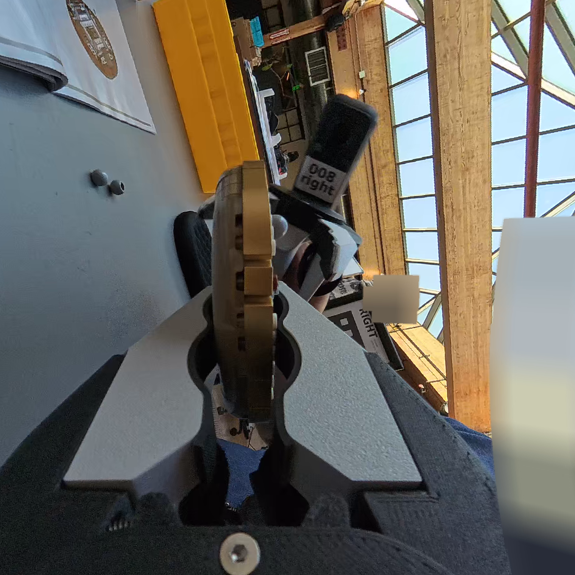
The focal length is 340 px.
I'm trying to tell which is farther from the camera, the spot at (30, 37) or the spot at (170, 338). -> The spot at (30, 37).
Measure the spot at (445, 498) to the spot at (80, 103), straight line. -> 27.4 centimeters.
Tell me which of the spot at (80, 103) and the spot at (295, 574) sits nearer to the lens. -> The spot at (295, 574).
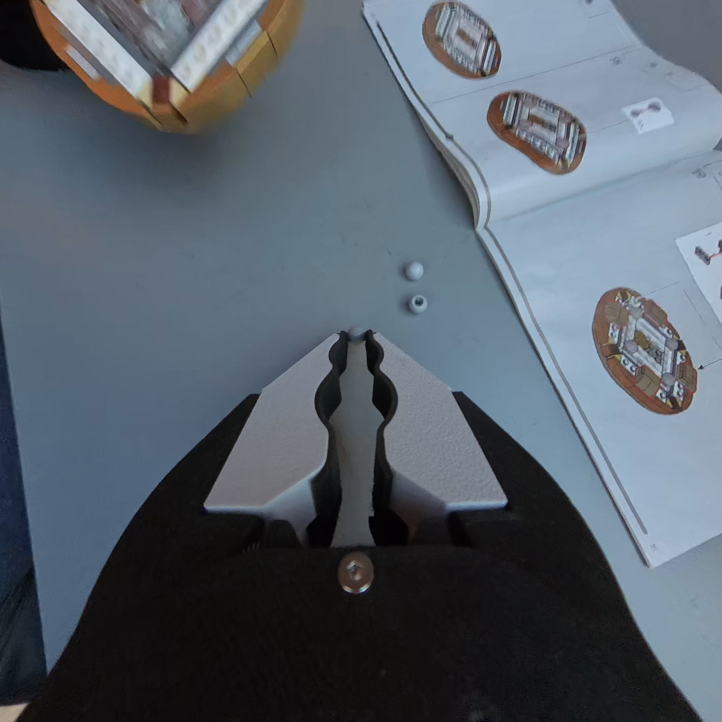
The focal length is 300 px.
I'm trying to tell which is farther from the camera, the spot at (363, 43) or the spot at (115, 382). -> The spot at (363, 43).
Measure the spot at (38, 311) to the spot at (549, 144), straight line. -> 30.5 centimeters.
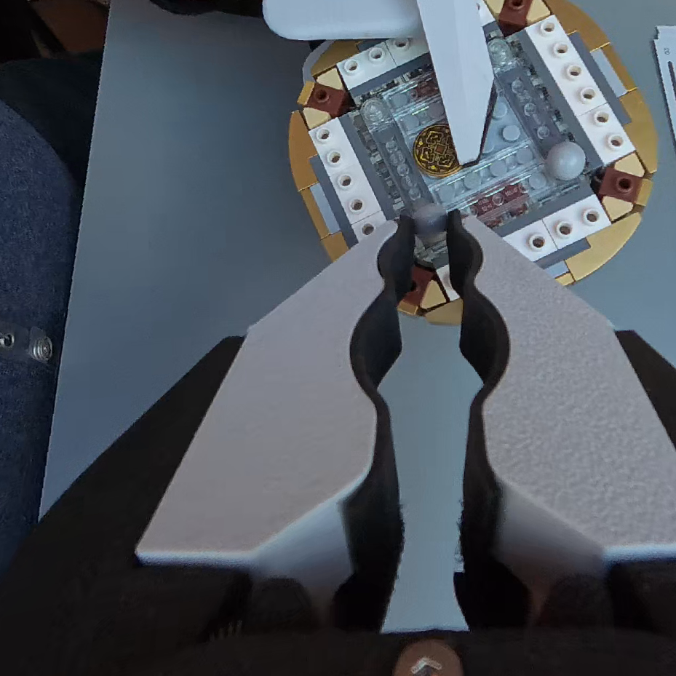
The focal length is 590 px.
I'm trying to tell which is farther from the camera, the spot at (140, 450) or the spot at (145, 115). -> The spot at (145, 115).
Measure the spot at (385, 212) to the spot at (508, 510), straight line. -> 10.7 centimeters.
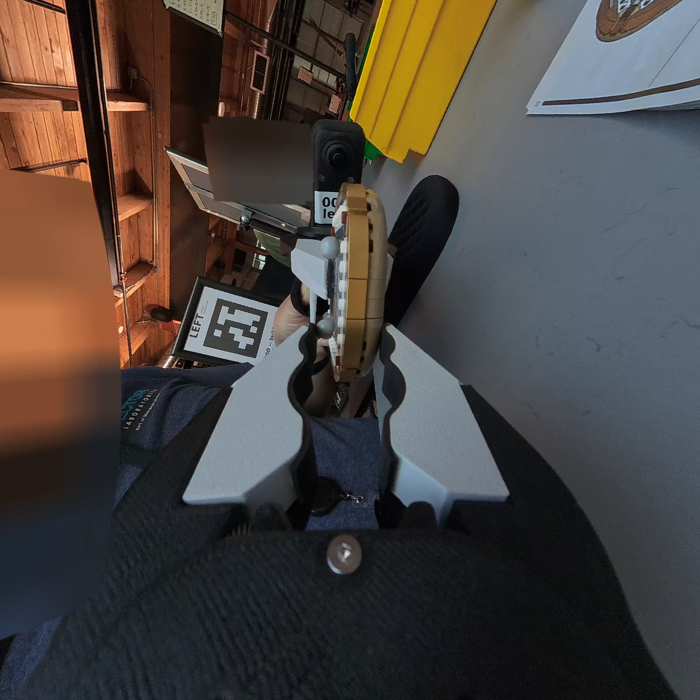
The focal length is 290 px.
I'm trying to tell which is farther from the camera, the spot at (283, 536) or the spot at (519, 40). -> The spot at (519, 40).
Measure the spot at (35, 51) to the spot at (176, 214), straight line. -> 235.6 centimeters.
